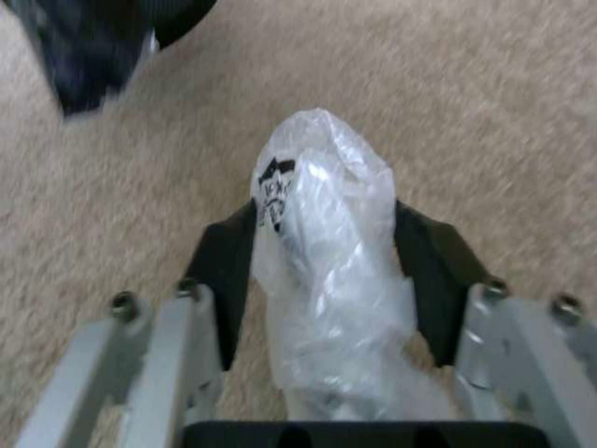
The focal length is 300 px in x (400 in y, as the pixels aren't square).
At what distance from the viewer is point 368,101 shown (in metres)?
0.208

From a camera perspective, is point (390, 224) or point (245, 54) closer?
point (390, 224)

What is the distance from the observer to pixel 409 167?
180 mm

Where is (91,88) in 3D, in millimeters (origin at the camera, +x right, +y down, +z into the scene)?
(-79, -39, 113)

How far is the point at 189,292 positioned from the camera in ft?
0.252

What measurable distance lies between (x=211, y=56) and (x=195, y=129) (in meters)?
0.068

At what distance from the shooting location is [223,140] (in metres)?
0.207

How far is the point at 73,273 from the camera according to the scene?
175mm

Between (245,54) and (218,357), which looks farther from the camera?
(245,54)

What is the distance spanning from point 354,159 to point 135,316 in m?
0.085

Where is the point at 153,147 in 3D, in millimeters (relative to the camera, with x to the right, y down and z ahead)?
(-105, -42, 217)

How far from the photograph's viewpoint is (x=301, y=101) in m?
0.215

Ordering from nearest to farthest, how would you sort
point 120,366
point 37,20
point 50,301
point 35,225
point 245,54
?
point 120,366 → point 37,20 → point 50,301 → point 35,225 → point 245,54

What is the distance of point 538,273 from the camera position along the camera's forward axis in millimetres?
143

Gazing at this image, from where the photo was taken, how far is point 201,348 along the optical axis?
74 millimetres

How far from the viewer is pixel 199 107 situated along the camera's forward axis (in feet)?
0.749

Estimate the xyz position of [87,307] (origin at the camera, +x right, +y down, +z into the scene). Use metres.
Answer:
(-0.114, 0.034, 0.163)

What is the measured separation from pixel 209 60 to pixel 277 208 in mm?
186

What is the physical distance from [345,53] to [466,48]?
0.287ft

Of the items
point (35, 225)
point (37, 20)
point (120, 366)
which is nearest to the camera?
point (120, 366)

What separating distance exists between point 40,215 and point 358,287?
22.0cm

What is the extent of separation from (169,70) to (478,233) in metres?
0.252

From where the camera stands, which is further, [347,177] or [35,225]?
[35,225]
